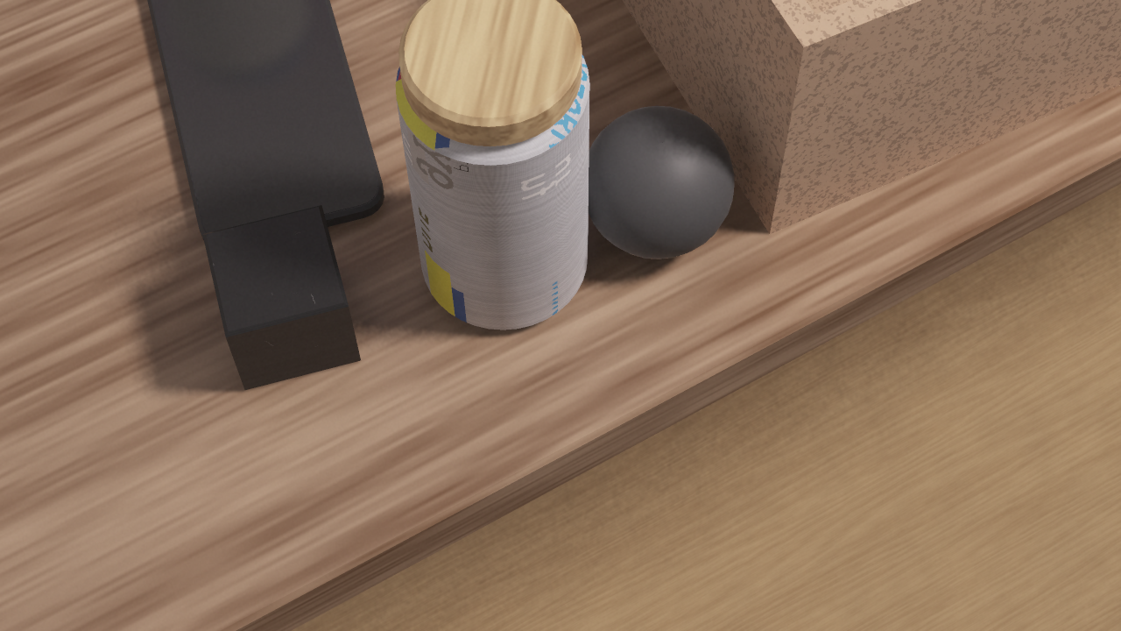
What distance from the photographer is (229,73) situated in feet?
2.412

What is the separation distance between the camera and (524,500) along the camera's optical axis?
678mm

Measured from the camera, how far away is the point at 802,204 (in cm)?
69.7

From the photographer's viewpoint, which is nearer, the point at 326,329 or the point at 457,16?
the point at 457,16

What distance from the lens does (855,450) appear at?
5.462ft

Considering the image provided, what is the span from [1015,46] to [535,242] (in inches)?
7.79

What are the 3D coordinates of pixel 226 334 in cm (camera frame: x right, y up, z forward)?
(-11.9, -0.7, 63.6)

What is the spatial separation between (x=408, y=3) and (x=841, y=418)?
1.002 metres

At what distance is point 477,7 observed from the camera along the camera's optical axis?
1.925ft

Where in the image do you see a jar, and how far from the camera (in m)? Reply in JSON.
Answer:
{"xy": [497, 156], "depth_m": 0.580}

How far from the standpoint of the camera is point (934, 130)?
69.6 cm

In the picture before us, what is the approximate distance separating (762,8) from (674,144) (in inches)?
2.49

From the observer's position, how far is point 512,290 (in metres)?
0.653

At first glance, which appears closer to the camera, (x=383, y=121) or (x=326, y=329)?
(x=326, y=329)

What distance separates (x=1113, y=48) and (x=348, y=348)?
12.70 inches

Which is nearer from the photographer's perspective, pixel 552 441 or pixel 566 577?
pixel 552 441

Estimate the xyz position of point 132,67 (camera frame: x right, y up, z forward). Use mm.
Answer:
(-178, 103, 747)

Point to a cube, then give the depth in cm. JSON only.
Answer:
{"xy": [281, 297], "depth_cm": 64.2}

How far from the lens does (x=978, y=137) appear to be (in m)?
0.719
